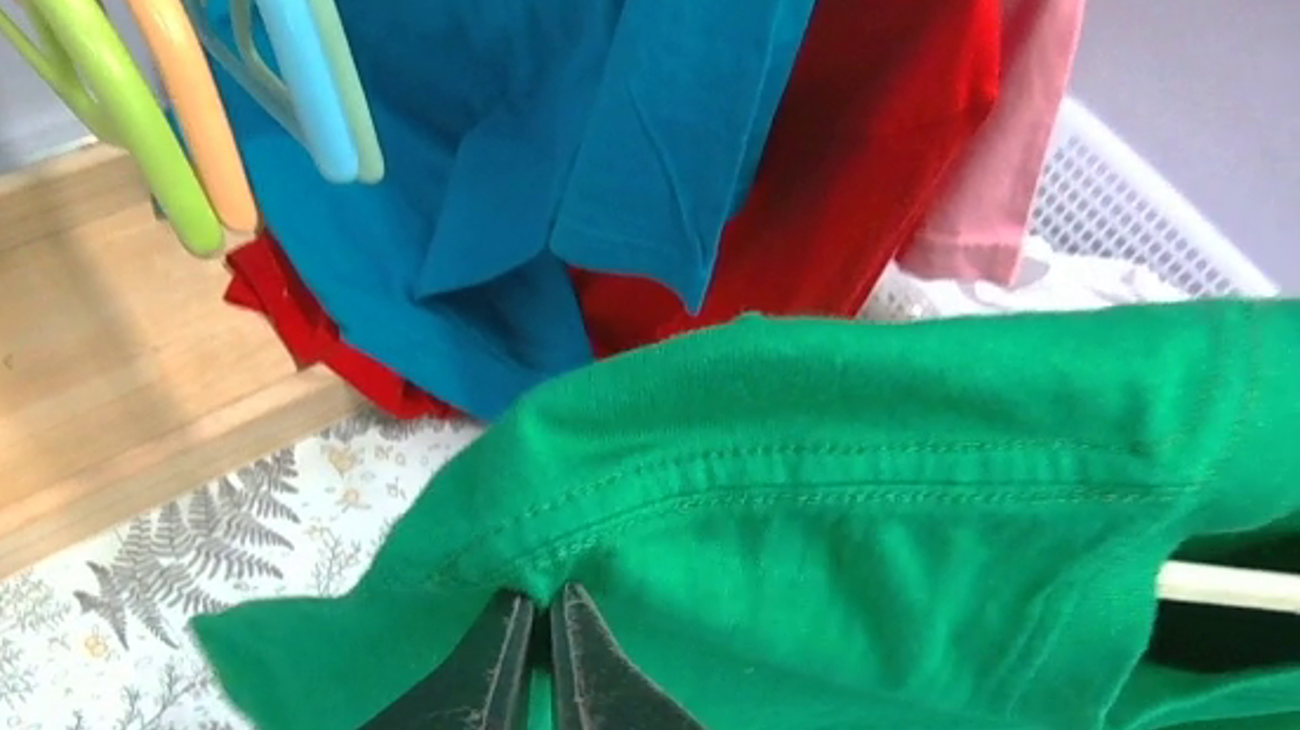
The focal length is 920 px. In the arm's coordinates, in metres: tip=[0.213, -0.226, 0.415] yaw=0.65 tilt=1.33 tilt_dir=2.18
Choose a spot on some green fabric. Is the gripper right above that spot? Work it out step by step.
Green fabric: pixel (879, 545)
Where the gripper would land: (529, 602)
Offset right in the image ≈ 0.058 m
Offset up in the image ≈ 0.011 m
Image right, in the arm's axes = (cos(yaw), sin(yaw)) = (cos(0.65), sin(0.65)) = (0.796, 0.605)
Image up, in the arm's axes = (-sin(yaw), cos(yaw)) = (-0.605, 0.796)
Move = offset right × image right + offset up × image up = 0.058 × (0.796, 0.605) + 0.011 × (-0.605, 0.796) = (0.040, 0.044) m
Goal = tip + move = (0.213, -0.226) + (0.040, 0.044) = (0.253, -0.182) m
Distance to move = √(0.040² + 0.044²) = 0.059 m
Lined up (within 0.02 m)? 0.059 ≥ 0.02, so no
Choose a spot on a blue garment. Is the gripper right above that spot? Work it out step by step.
Blue garment: pixel (575, 69)
Where the gripper would land: (529, 602)
Offset right in the image ≈ 0.047 m
Offset up in the image ≈ 0.348 m
Image right, in the arm's axes = (cos(yaw), sin(yaw)) = (cos(0.65), sin(0.65)) = (0.796, 0.605)
Image up, in the arm's axes = (-sin(yaw), cos(yaw)) = (-0.605, 0.796)
Move = offset right × image right + offset up × image up = 0.047 × (0.796, 0.605) + 0.348 × (-0.605, 0.796) = (-0.173, 0.305) m
Goal = tip + move = (0.213, -0.226) + (-0.173, 0.305) = (0.040, 0.079) m
Distance to move = √((-0.173)² + 0.305²) = 0.351 m
Lined up (within 0.02 m)? 0.351 ≥ 0.02, so no
